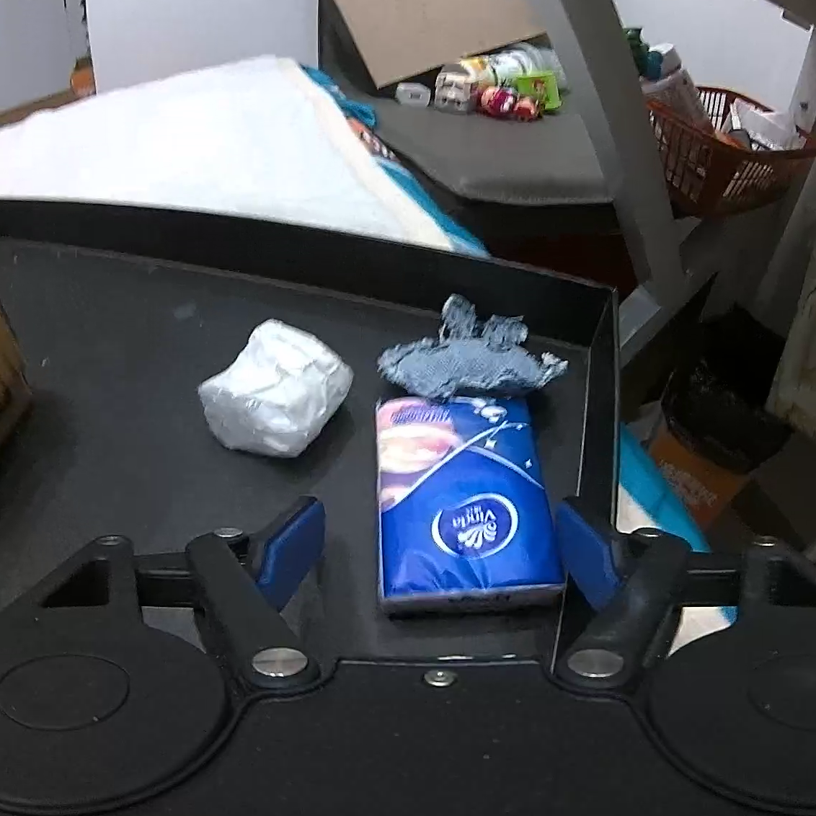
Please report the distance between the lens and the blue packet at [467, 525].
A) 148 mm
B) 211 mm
A
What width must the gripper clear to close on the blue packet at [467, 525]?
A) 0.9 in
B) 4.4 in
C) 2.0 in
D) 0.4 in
C
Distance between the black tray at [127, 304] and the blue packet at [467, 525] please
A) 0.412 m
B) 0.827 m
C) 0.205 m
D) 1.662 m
C
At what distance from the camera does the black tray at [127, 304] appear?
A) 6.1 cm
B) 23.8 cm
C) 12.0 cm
B
